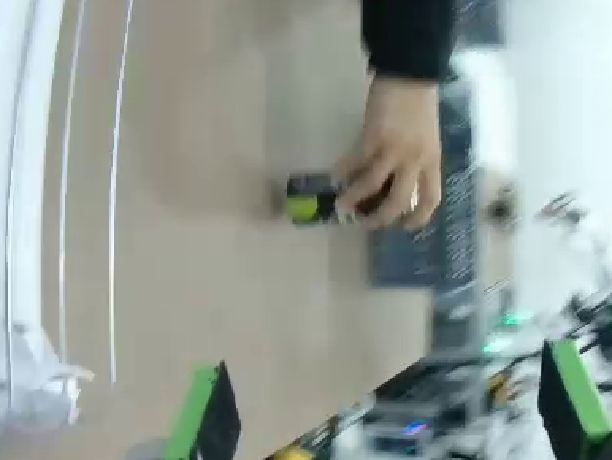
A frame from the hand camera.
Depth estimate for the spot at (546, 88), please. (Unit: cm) 420.0 centimetres
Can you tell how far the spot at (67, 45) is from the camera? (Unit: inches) 14.8 inches
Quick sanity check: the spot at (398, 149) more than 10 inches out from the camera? yes
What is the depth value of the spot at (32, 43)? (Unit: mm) 344 millimetres
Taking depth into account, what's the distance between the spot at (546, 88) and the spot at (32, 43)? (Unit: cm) 449.6 centimetres
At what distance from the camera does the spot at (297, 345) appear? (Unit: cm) 67.9 centimetres
